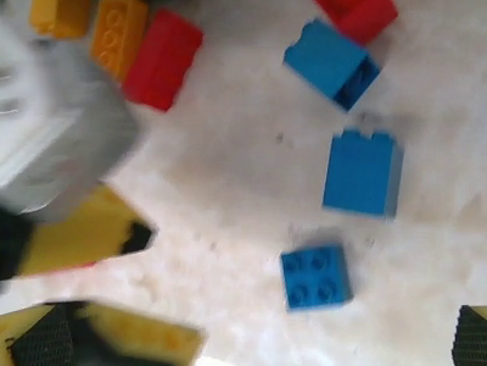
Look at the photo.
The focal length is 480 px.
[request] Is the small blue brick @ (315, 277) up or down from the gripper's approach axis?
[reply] down
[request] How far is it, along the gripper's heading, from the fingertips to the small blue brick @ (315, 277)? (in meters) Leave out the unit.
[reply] 0.130
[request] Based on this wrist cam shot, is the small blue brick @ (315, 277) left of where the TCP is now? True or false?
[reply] false
